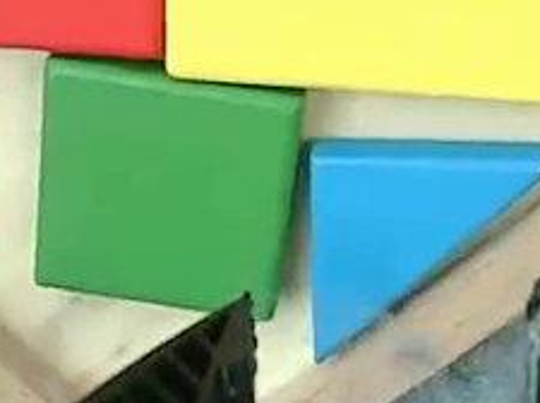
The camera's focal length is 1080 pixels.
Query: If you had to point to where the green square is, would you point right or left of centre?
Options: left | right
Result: left
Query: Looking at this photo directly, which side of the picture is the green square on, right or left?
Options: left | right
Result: left
